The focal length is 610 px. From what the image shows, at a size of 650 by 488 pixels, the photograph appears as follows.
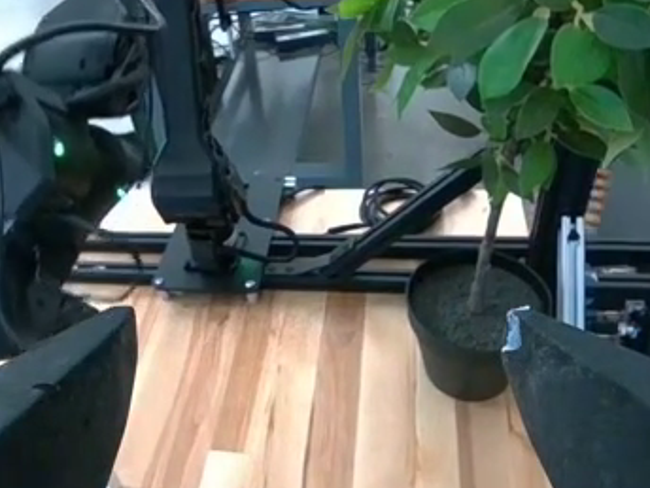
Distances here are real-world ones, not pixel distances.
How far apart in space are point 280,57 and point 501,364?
7.784 ft

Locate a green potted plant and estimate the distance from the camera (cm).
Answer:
[548,50], 32.9 cm

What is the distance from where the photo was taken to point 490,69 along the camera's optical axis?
315mm

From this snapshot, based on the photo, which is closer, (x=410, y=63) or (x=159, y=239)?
(x=410, y=63)

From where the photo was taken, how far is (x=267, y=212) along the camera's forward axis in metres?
0.766

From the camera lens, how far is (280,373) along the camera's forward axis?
62.0 centimetres

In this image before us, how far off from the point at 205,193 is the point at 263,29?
2239 millimetres

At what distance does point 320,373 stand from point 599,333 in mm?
331

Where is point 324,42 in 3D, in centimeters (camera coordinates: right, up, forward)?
(-0.9, 87.0, 265.3)

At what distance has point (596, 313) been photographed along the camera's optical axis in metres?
0.696

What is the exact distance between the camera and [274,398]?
1.964 ft

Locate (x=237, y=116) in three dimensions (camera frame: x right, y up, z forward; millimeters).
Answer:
(-345, 496, 2363)

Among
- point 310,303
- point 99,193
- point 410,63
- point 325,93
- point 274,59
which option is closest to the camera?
point 99,193

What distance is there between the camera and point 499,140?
0.366m

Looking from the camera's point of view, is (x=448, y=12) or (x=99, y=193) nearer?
(x=448, y=12)

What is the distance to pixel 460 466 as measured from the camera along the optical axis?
0.539 meters

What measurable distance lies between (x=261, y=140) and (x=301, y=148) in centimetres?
16.2

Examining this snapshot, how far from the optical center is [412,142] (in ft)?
7.008
